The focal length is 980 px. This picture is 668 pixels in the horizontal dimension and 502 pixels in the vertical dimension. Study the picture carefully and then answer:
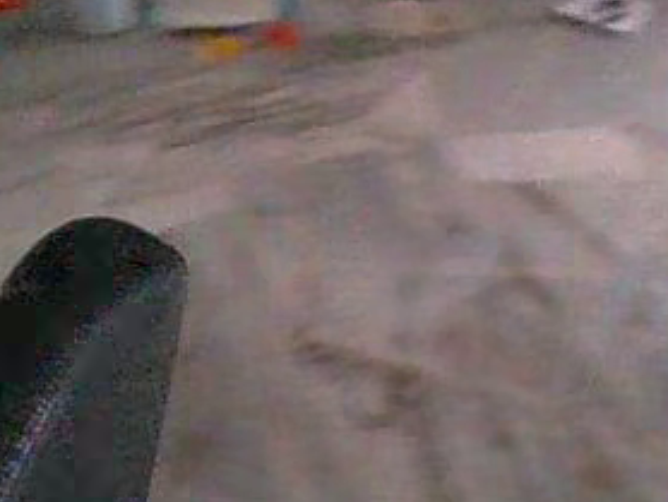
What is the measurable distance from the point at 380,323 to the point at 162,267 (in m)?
0.978

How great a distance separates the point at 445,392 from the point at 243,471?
0.709 feet

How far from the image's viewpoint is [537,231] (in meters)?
1.167

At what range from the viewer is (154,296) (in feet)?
0.306

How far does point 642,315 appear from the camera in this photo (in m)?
1.065

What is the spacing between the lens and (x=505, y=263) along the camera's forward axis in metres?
1.130

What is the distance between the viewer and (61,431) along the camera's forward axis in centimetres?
7.0

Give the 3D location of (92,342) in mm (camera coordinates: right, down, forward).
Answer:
(-18, 7, 77)

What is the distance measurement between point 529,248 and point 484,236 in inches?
2.24

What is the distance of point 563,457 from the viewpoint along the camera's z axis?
940 mm

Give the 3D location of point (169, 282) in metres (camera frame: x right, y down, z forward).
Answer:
(-0.016, 0.003, 0.098)

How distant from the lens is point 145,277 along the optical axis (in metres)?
0.092

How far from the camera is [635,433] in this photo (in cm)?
95.6

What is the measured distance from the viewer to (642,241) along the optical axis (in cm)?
115.3

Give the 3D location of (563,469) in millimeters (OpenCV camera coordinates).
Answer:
(222, 211, 931)
